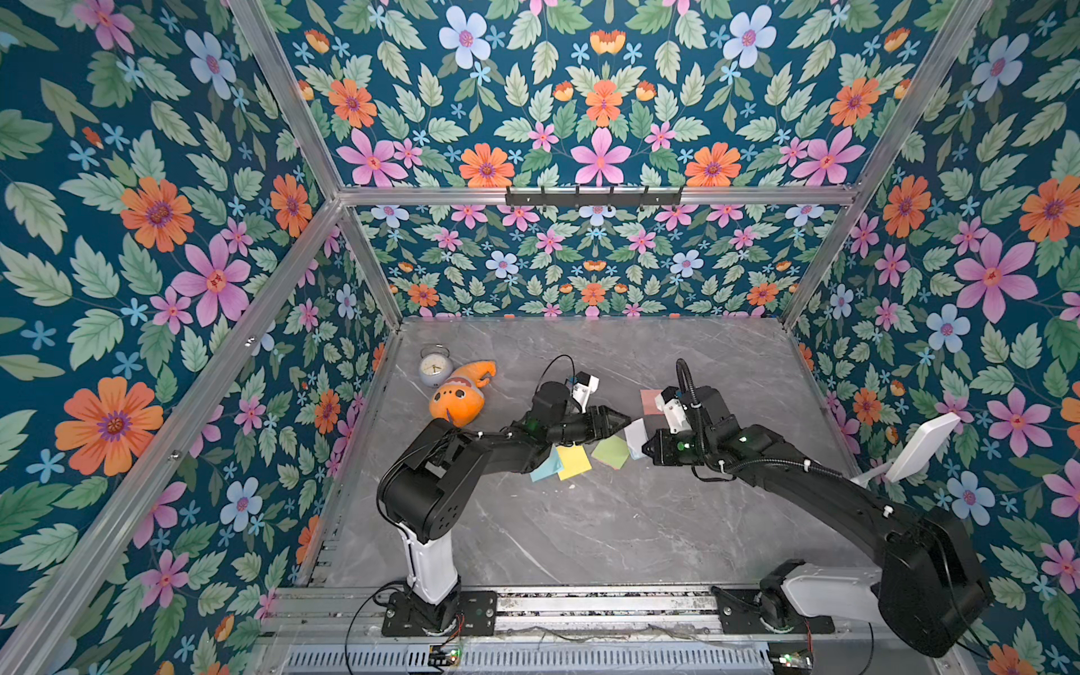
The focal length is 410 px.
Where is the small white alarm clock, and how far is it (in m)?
(436, 367), 1.064 m
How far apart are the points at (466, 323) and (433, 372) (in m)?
0.230
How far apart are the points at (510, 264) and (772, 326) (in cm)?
78.4
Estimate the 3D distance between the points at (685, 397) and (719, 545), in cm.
36.0
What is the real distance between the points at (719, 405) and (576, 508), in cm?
40.1
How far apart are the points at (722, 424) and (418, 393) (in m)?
0.758
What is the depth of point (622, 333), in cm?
120.4
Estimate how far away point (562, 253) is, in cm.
109.7
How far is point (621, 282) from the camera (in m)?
1.171
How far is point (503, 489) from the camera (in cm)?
90.9
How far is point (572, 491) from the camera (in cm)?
90.3
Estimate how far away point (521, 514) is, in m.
0.872
